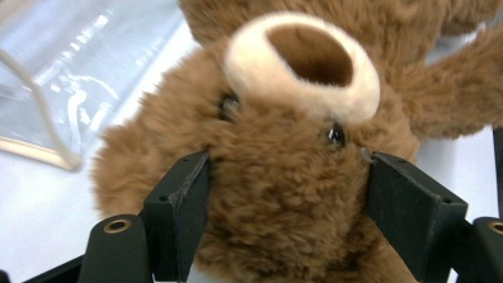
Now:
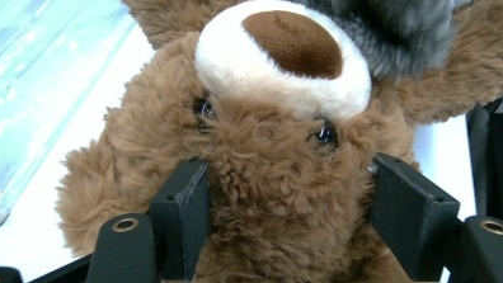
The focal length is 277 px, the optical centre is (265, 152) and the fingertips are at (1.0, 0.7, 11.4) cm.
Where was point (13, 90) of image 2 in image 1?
[85, 65]
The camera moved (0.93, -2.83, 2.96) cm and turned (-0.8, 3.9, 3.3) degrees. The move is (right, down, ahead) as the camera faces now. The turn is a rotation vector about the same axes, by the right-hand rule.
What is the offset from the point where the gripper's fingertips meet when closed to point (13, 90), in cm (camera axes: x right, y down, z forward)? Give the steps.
Match in image 1: (85, 65)
Lens distortion: small
Without the rotation = (85, 65) rotated by (0.8, -3.9, -3.3) degrees = (51, 68)
Disparity in x = 51 - 13 = 38 px
Pixels from centre = 51 - 265 = -214 px
Depth = (focal length · move right - pixels from centre · move ahead) / disparity = (277 · 0.93 - (-214) · 2.96) / 38 = (257.61 - (-633.44)) / 38 = 891.05 / 38 = 23.4 cm
Right of the camera ≈ -21.6 cm
Down from the camera ≈ -5.3 cm
From the fingertips = (right, down, depth) - fingertips = (-21.6, -5.3, 23.4) - (1.0, 0.7, 11.4) = (-22.6, -6.0, 12.0) cm
Between the fingers? no
